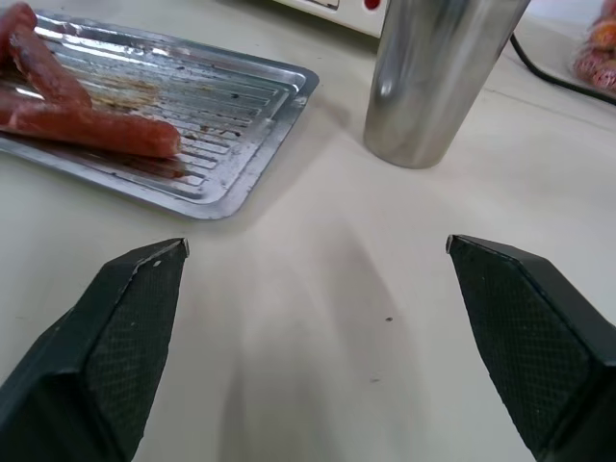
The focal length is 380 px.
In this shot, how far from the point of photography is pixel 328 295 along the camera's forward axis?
0.461 feet

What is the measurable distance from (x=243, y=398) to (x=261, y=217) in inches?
3.18

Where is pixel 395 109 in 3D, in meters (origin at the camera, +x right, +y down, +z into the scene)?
(0.048, -0.063, 0.200)

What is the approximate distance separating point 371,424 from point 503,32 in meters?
0.167

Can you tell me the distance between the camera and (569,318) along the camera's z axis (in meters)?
0.062

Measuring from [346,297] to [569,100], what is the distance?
31.5 centimetres

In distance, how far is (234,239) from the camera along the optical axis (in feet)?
0.517

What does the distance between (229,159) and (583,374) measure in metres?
0.164

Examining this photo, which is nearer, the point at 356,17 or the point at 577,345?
the point at 577,345

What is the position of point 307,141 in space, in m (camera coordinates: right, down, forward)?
(0.003, -0.052, 0.225)

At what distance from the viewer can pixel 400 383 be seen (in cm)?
11.8

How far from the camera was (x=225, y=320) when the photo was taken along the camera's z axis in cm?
12.8

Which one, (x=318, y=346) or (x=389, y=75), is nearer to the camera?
(x=318, y=346)

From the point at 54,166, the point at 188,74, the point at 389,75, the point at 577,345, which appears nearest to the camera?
the point at 577,345

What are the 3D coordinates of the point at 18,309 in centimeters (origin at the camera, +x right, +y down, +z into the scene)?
(-9.3, 2.6, 12.3)

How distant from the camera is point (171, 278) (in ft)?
0.299

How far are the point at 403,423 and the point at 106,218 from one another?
5.35 inches

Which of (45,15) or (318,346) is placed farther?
(45,15)

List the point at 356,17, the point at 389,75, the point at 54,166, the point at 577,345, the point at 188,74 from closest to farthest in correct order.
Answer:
1. the point at 577,345
2. the point at 54,166
3. the point at 389,75
4. the point at 188,74
5. the point at 356,17

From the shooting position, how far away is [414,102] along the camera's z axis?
19.3cm

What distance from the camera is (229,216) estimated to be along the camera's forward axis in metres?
0.157

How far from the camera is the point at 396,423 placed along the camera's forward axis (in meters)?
0.108
